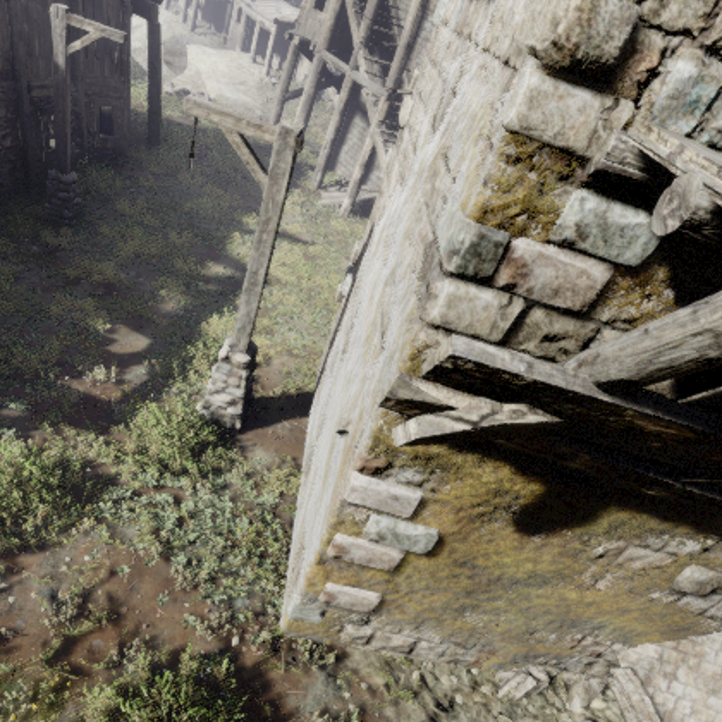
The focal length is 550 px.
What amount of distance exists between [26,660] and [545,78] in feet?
23.4

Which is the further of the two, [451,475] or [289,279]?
[289,279]

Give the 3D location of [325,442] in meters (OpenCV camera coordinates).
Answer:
(-0.48, 1.12, 7.29)

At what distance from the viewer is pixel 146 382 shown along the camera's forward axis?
10.6m

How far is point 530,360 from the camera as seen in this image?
304 centimetres

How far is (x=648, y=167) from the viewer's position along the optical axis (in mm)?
3448

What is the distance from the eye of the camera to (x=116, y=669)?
230 inches

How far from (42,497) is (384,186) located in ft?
22.5

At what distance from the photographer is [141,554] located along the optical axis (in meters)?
7.08

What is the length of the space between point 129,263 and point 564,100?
504 inches

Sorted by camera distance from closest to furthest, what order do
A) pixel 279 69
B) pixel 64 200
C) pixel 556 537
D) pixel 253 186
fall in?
pixel 556 537 < pixel 64 200 < pixel 253 186 < pixel 279 69

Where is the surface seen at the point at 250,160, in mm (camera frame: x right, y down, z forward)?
(-1500, -2643, 7548)

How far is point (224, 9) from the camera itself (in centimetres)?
4325

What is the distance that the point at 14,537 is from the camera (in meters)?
7.02

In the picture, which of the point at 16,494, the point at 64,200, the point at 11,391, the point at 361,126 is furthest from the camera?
the point at 361,126

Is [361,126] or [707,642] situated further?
[361,126]

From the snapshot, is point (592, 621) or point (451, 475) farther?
point (592, 621)

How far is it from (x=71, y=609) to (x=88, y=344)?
598 cm

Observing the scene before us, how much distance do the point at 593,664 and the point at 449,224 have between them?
6.05 meters

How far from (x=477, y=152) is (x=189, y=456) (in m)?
6.97

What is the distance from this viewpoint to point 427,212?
5.14 m

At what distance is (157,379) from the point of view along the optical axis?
35.4ft

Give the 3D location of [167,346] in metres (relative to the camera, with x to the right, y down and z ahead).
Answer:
(-4.19, -0.28, 11.74)
